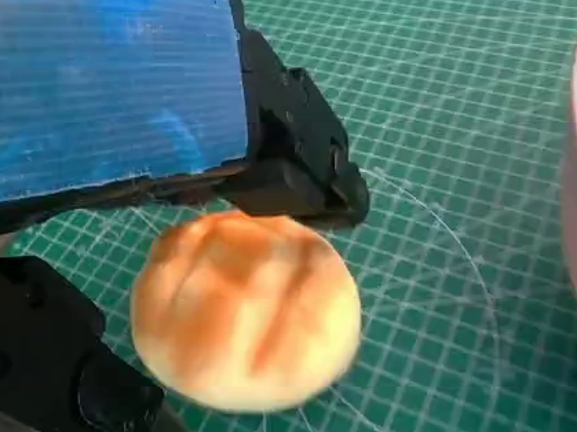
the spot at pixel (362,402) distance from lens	18.4 cm
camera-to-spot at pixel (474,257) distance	21.5 cm
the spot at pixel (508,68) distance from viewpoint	28.0 cm
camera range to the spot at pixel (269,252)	16.9 cm
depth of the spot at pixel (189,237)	17.4 cm
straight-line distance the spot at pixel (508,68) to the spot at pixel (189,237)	19.4 cm
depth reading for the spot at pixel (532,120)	25.7 cm
